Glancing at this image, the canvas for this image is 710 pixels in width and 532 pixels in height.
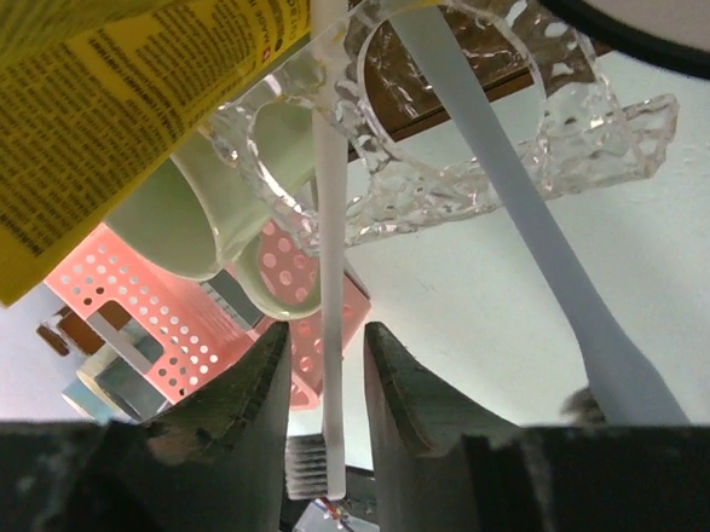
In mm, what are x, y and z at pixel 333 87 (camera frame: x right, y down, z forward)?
(-5, -37, 108)

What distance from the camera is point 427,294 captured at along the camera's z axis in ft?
1.05

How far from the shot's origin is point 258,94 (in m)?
0.12

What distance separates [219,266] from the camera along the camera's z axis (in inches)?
7.31

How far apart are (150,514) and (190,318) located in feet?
1.75

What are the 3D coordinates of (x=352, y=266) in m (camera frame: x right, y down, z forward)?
(-0.002, 0.000, 0.342)

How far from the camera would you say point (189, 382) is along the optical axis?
0.53m

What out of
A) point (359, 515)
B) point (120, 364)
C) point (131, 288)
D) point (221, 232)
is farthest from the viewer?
point (359, 515)

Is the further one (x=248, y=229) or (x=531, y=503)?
(x=248, y=229)

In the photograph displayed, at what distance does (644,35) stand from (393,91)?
14.4 cm

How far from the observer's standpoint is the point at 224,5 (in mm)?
112

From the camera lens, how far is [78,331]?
65.5 cm

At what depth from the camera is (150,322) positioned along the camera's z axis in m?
0.53

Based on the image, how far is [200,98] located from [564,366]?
0.26 metres

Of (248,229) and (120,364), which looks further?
(120,364)

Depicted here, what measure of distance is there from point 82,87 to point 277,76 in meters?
0.04

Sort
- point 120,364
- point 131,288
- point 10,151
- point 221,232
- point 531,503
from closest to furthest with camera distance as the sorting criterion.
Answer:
point 531,503
point 10,151
point 221,232
point 131,288
point 120,364

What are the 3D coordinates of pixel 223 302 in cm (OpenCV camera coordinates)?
(-7.2, 2.0, 28.1)

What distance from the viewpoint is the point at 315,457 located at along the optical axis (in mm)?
151

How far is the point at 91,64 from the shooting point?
0.320 ft

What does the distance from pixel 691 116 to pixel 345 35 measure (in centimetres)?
13.5

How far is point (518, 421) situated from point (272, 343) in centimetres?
29.3

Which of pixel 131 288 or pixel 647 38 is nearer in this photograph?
pixel 647 38
